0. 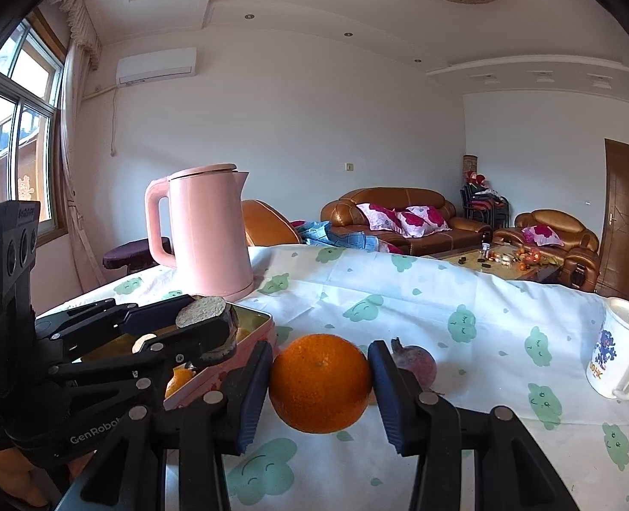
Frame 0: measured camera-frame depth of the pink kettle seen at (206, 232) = 0.4 m
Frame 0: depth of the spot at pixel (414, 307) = 0.4 m
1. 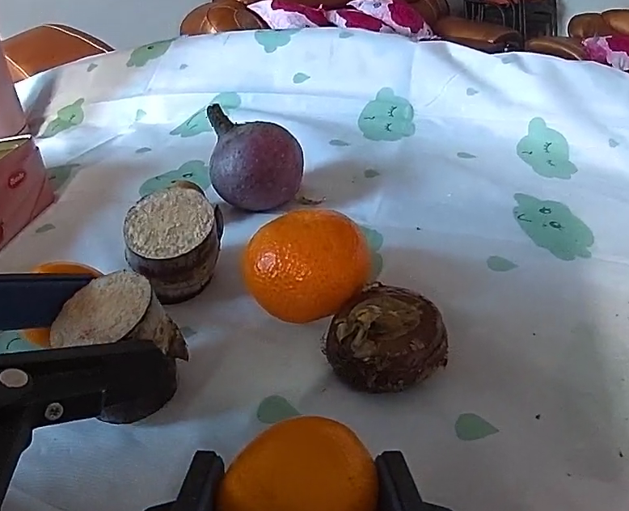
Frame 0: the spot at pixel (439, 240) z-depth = 2.5 m
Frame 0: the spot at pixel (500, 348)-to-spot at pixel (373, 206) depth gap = 2.4 m
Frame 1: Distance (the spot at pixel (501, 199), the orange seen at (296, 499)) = 0.2 m
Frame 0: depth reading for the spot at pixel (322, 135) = 2.7 m
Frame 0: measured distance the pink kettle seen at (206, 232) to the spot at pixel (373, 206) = 2.4 m
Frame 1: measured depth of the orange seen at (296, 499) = 0.1 m
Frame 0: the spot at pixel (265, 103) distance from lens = 2.4 m
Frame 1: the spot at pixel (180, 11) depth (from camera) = 2.6 m
